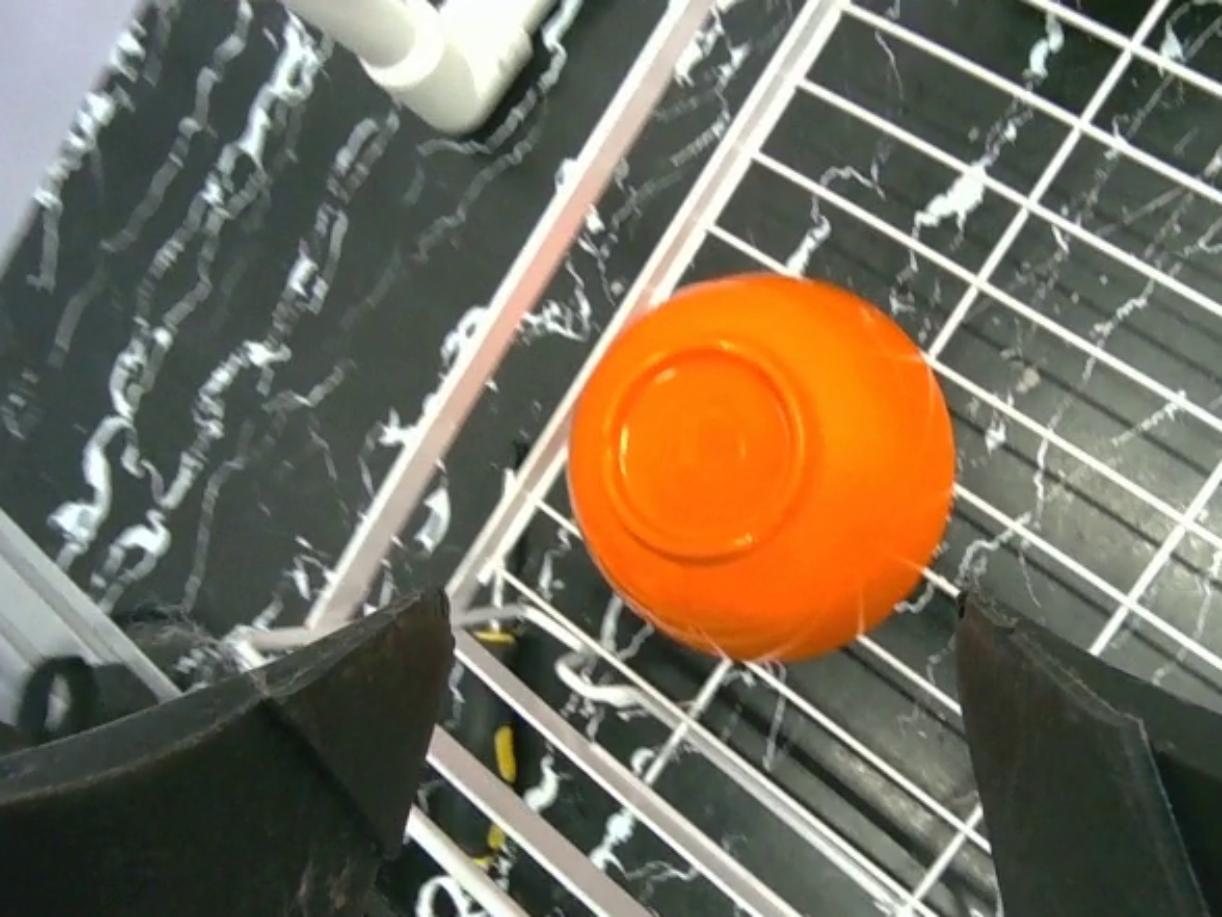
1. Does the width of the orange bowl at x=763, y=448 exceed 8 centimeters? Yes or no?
Yes.
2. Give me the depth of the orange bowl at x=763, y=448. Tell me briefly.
The camera is 22.4 centimeters from the orange bowl at x=763, y=448.
